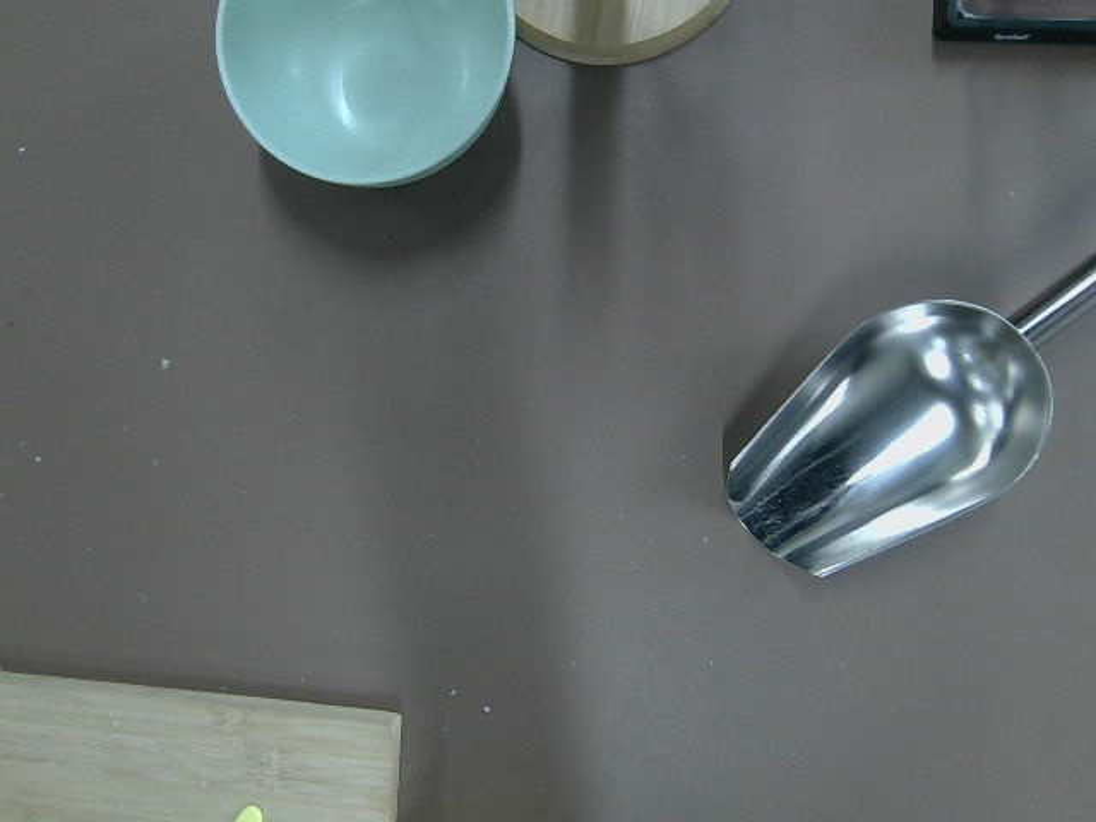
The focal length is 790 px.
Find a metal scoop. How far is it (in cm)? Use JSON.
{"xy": [889, 435], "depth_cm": 36.0}
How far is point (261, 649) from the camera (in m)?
0.411
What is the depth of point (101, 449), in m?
0.415
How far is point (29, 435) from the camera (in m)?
0.418
